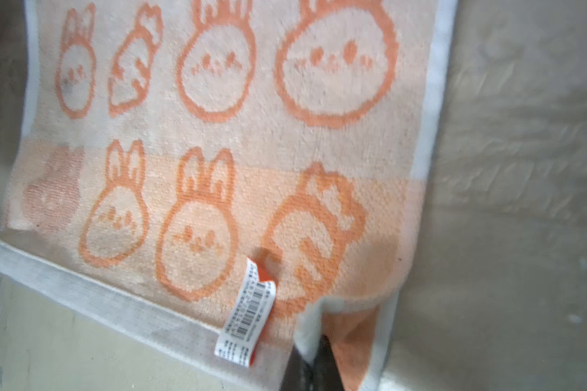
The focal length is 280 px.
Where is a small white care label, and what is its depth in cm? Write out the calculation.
Pixel: (243, 327)
Opposite edges: (230, 361), (260, 281)
Apparent size = sqrt((260 - 230)^2 + (361 - 281)^2) = 85 px
Physical size: about 3.8 cm
Distance = focal length * physical size / apparent size = 280 * 3.8 / 85 = 12.5 cm
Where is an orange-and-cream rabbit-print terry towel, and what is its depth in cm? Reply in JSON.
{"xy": [238, 88], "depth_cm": 12.5}
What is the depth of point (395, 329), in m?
0.105
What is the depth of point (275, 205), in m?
0.118
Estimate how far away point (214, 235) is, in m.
0.131
